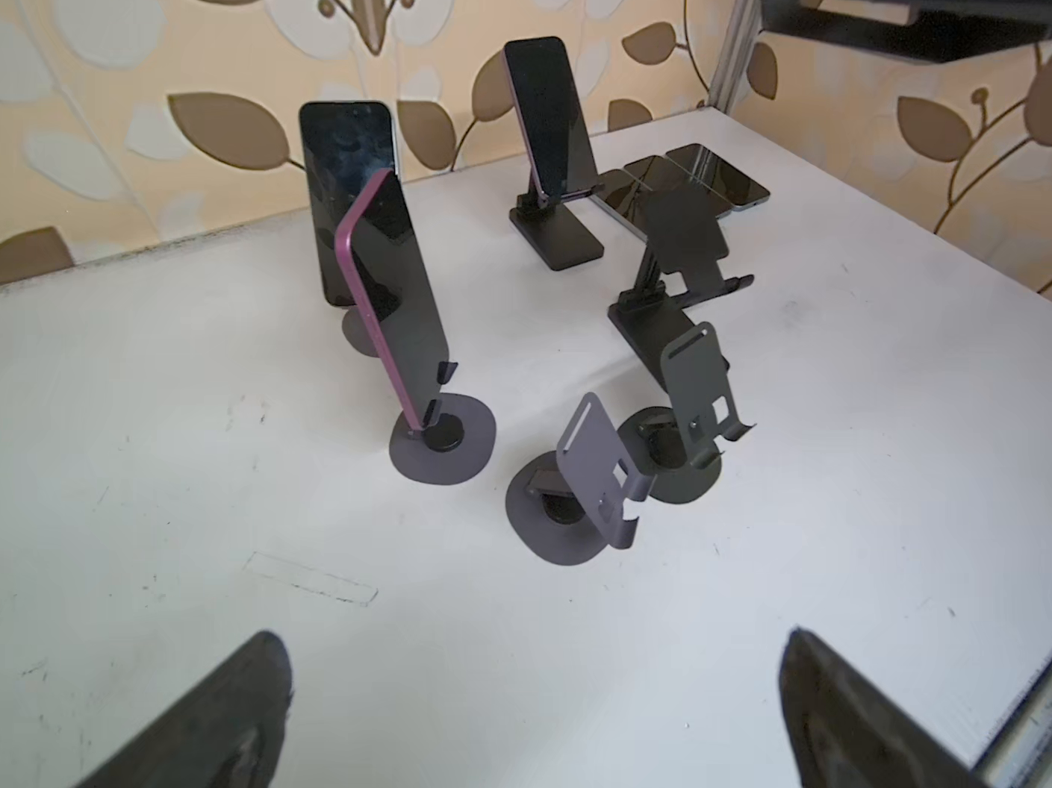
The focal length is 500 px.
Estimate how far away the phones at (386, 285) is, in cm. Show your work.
Actual span ≈ 15.0 cm
Edges: (359, 191), (428, 425)
Span in the image = √((428 − 359)² + (425 − 191)²) = 244 px
Distance from the camera = focal length × actual span / span in the image = 500 × 15.0 / 244 = 30.7 cm
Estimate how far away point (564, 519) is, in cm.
36.0
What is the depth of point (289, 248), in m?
0.546
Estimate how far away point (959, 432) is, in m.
0.439
